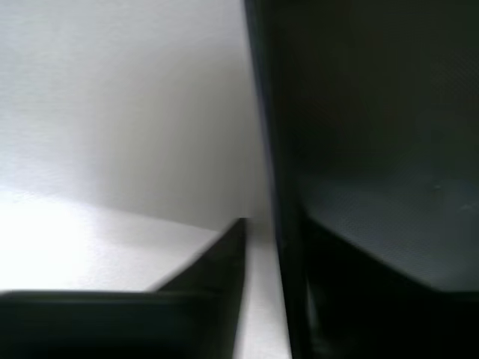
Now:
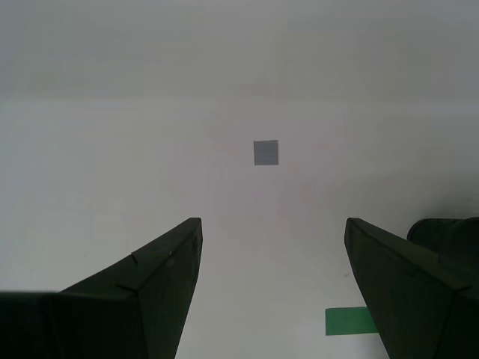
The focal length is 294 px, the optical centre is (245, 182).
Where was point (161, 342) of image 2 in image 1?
on the gripper
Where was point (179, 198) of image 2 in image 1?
out of view
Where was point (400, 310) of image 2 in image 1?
on the gripper
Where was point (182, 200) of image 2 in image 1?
out of view
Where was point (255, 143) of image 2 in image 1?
out of view
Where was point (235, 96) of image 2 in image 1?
out of view
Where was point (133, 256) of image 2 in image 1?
on the gripper
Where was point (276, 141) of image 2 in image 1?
out of view
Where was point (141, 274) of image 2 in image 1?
on the gripper
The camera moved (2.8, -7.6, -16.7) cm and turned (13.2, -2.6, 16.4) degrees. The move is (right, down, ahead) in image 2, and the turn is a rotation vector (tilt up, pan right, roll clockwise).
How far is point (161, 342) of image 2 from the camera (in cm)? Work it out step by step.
Same point in image 1: it moves with the camera, so can't triangulate
Estimated depth ~ 6.9 cm
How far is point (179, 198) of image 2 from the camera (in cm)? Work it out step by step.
Same point in image 1: out of view, so can't triangulate
Estimated depth ~ 27.7 cm
